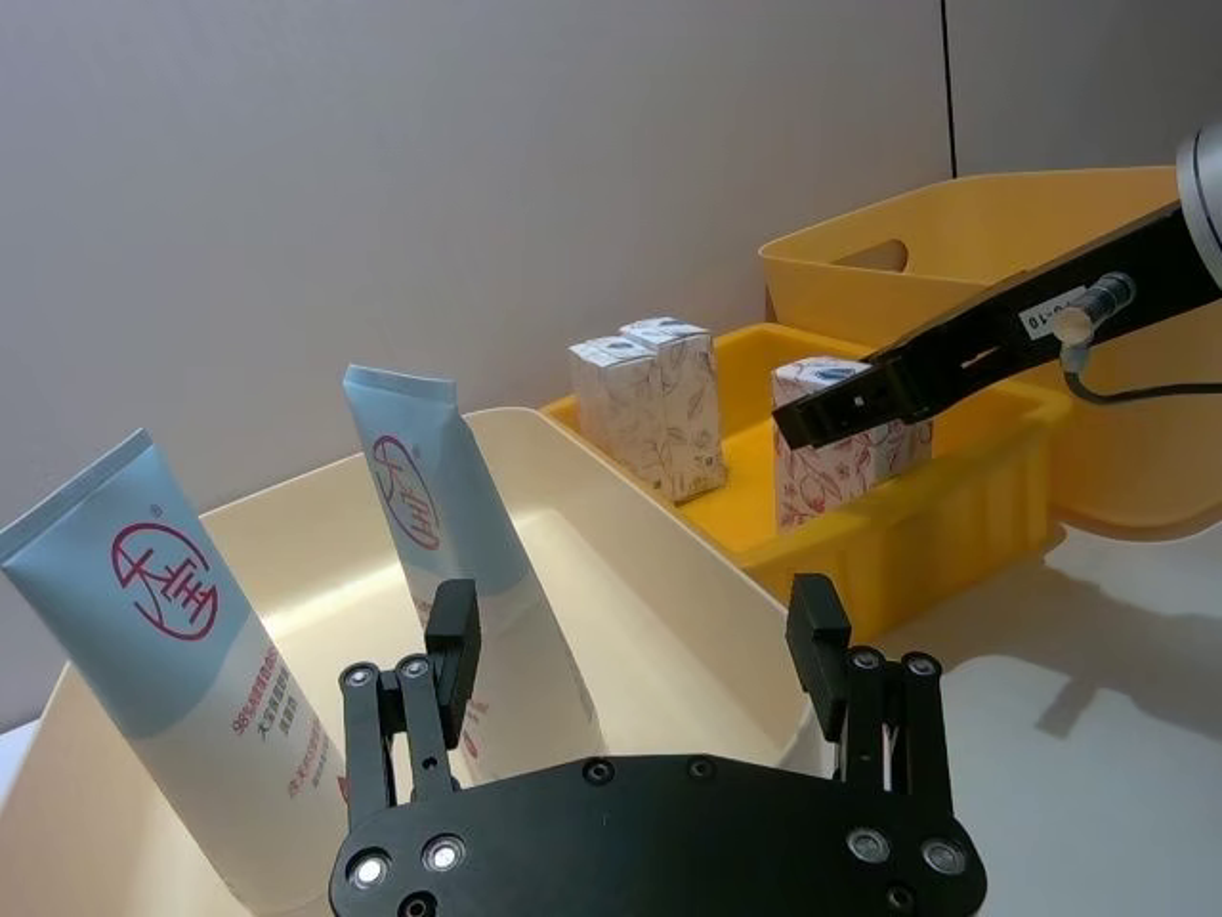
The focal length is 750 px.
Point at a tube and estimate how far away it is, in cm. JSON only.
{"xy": [111, 558], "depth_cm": 19.9}
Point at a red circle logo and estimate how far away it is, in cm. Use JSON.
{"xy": [159, 564], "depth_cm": 21.7}
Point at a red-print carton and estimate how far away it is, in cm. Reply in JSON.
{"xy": [816, 478], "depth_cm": 33.5}
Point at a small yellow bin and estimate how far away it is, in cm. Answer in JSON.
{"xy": [940, 526], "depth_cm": 30.9}
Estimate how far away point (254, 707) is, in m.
0.22
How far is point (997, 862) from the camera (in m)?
0.22
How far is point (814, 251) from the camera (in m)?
0.54
